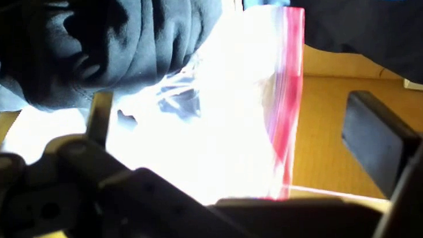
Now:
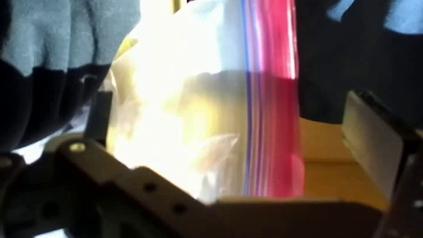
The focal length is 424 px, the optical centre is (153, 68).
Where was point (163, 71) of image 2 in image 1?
[237, 43]
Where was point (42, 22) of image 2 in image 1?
[179, 21]
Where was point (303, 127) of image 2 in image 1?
[314, 53]
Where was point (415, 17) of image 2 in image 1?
out of view
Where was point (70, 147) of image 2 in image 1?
on the gripper
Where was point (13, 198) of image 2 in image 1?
on the gripper
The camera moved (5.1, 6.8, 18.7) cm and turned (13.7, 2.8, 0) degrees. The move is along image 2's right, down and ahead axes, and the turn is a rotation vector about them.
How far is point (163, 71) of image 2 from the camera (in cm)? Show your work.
Match in image 1: (237, 43)
Lens distortion: small
Corrected for the turn = (237, 43) rotated by (-13.7, -2.8, 0) degrees = (217, 145)
Disparity in y = 145 - 71 = 74 px
Pixels from centre = 145 - 68 = 77 px
Depth = (focal length * move down - pixels from centre * move ahead) / disparity = (424 * 6.8 - 77 * 18.7) / 74 = (2883.2 - 1439.9) / 74 = 1443.3 / 74 = 19.5 cm
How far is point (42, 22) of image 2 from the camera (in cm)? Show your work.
Match in image 1: (179, 21)
Lens distortion: small
Corrected for the turn = (179, 21) rotated by (-13.7, -2.8, 0) degrees = (158, 123)
Disparity in x = 158 - 42 = 116 px
Pixels from centre = 158 - 153 = 5 px
Depth = (focal length * move right - pixels from centre * move ahead) / disparity = (424 * 5.1 - 5 * 18.7) / 116 = (2162.4 - 93.5) / 116 = 2068.9 / 116 = 17.8 cm
